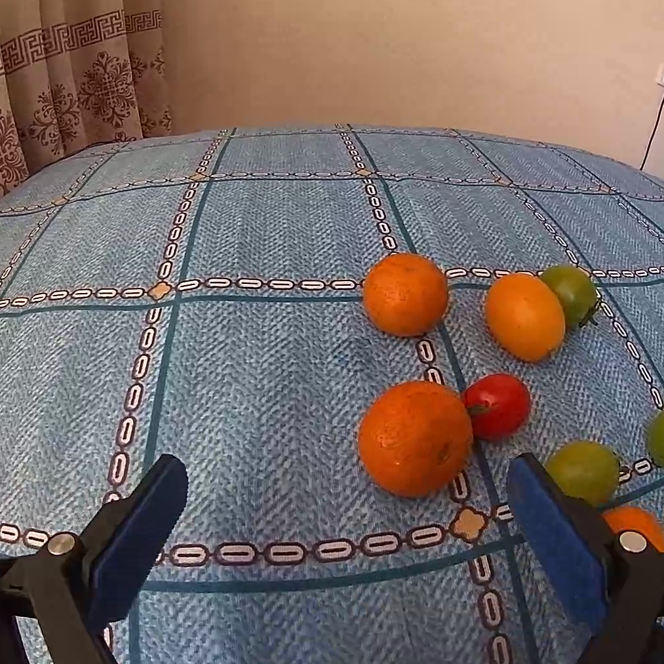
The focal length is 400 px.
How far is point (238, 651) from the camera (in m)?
0.092
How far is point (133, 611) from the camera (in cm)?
9.5
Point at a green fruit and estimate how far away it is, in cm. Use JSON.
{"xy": [583, 468], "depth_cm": 11.7}
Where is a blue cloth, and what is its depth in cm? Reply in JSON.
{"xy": [156, 297], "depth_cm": 18.6}
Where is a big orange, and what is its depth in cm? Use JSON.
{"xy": [415, 436], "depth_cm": 11.6}
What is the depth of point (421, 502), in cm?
13.2
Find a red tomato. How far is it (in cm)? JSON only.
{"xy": [499, 400], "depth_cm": 13.7}
